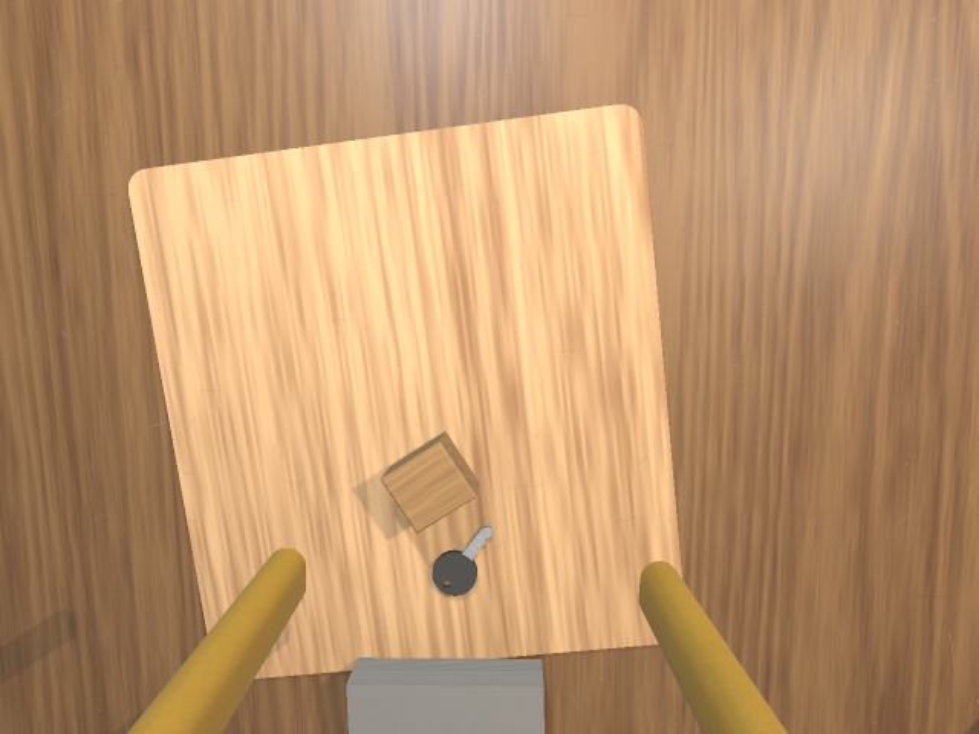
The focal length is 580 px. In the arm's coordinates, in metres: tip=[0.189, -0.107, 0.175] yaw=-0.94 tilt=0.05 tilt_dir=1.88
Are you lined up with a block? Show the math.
Block: at (430, 482)
Going straight down, the gripper lands at: (496, 423)
Gap right in the image ≈ -0.030 m
Gap up in the image ≈ -0.025 m
Image right, in the arm's axes = (cos(yaw), sin(yaw)) = (cos(-0.94), sin(-0.94)) = (0.590, -0.808)
Image up, in the arm's axes = (-sin(yaw), cos(yaw)) = (0.808, 0.590)
Move = gap right × image right + gap up × image up = -0.030 × (0.590, -0.808) + (-0.025) × (0.808, 0.590) = (-0.038, 0.009) m
New position = tip + move = (0.189, -0.107) + (-0.038, 0.009) = (0.151, -0.098) m
Length of the move = √((-0.038)² + 0.009²) = 0.039 m
Lined up (within 0.02 m)? 0.039 ≥ 0.02, so no
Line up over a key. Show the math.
Key: at (459, 566)
Going straight down, the gripper lands at: (496, 423)
Gap right in the image ≈ -0.016 m
Gap up in the image ≈ -0.076 m
Image right, in the arm's axes = (cos(yaw), sin(yaw)) = (cos(-0.94), sin(-0.94)) = (0.590, -0.808)
Image up, in the arm's axes = (-sin(yaw), cos(yaw)) = (0.808, 0.590)
Move = gap right × image right + gap up × image up = -0.016 × (0.590, -0.808) + (-0.076) × (0.808, 0.590) = (-0.071, -0.032) m
New position = tip + move = (0.189, -0.107) + (-0.071, -0.032) = (0.118, -0.139) m
Length of the move = √((-0.071)² + (-0.032)²) = 0.078 m
Lined up already (within 0.02 m)? 0.078 ≥ 0.02, so no
